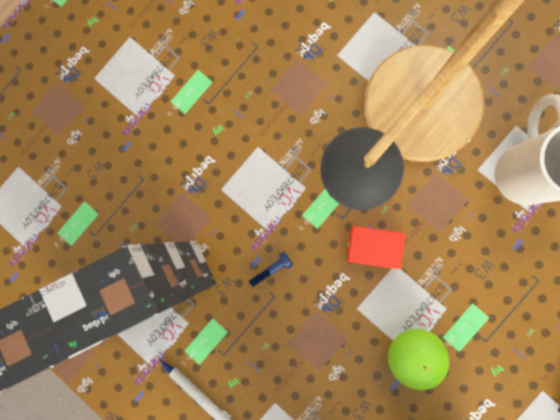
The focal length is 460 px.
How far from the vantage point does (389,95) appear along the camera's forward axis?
506 millimetres

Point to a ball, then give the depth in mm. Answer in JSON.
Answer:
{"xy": [354, 172], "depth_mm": 291}

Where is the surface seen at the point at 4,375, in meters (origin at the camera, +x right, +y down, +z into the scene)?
(-0.198, 0.119, 0.335)

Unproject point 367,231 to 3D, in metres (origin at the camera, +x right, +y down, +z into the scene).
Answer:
(0.093, 0.023, 0.494)

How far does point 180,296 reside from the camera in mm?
389

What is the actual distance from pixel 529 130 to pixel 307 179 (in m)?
0.237

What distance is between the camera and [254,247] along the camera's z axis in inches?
20.60

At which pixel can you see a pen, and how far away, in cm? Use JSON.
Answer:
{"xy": [205, 403], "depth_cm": 50.8}

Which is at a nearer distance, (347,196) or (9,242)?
(347,196)

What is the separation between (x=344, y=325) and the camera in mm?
511

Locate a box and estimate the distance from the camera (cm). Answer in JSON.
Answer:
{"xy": [78, 313], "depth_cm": 33.3}

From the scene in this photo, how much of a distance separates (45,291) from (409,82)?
1.331 feet

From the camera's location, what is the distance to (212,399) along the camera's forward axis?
518 mm

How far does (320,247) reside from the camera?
517mm

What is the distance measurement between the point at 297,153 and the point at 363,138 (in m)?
0.233

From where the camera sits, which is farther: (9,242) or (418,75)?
(9,242)

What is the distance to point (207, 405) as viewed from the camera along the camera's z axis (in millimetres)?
508

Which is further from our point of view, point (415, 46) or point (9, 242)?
point (9, 242)

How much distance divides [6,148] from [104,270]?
0.318 m

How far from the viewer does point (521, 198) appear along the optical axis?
0.476m
